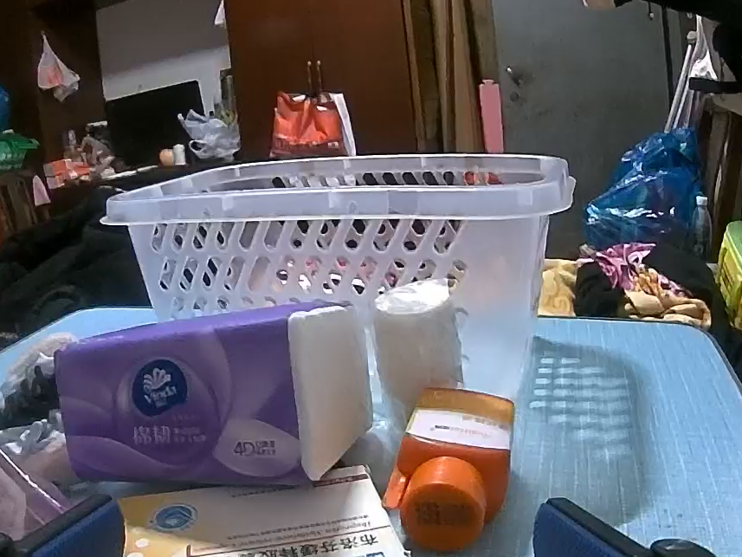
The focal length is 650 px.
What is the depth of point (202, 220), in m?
0.358
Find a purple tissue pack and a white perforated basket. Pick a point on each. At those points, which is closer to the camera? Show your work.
Purple tissue pack: pixel (249, 398), depth ≈ 24.8 cm
White perforated basket: pixel (345, 229), depth ≈ 34.1 cm
Depths: 24.8 < 34.1
Closer to the camera: purple tissue pack
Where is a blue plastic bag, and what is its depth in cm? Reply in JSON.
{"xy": [648, 202], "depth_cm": 152.1}
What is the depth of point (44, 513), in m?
0.238
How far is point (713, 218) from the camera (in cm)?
147.4
